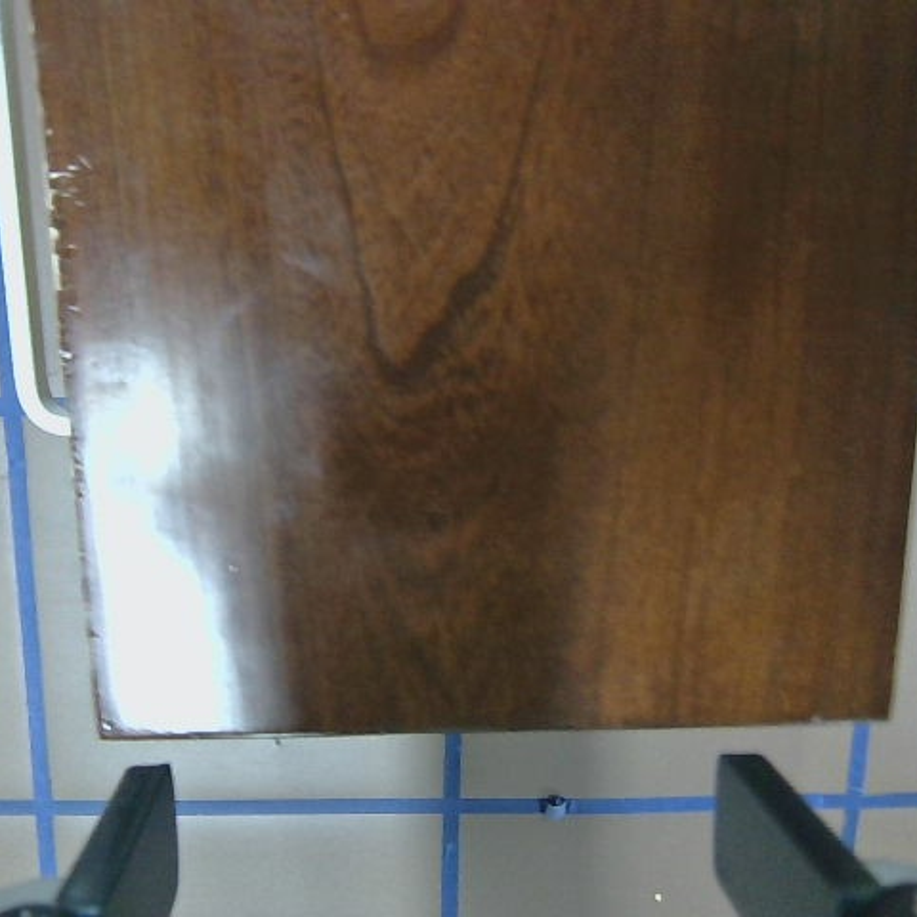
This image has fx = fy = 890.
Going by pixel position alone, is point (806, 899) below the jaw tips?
Yes.

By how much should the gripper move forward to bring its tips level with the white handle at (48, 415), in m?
0.17 m.

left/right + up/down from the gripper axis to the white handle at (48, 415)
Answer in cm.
13 cm to the left / 6 cm up.

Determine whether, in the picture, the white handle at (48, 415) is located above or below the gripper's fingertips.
Above.

